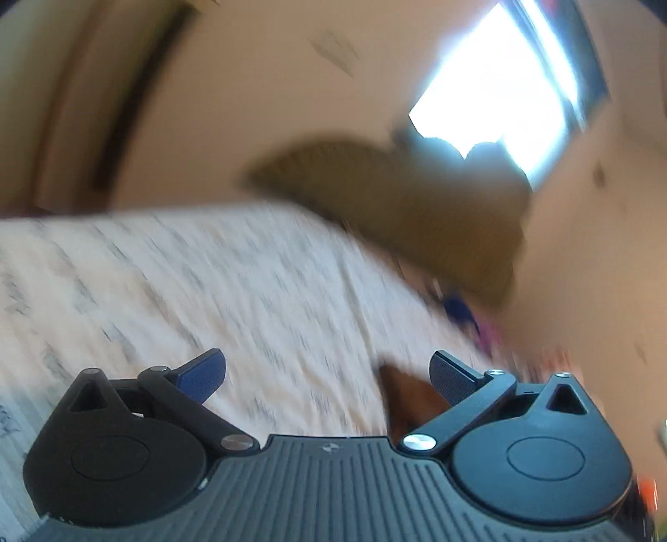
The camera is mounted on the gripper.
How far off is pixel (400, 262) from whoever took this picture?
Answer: Around 132.3 cm.
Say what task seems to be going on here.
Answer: The gripper seems to be reaching over a bed, perhaps to pick up or tidy something on it, though the exact task isn't clear.
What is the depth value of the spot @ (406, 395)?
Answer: Around 43.6 cm.
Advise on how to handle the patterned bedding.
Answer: Pinch a loose fold of the fabric gently and lift it slowly so it doesn't snag or drag other things along.
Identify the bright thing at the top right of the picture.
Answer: It is a window with strong daylight coming through it.
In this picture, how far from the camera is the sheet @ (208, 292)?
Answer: Around 33.8 cm.
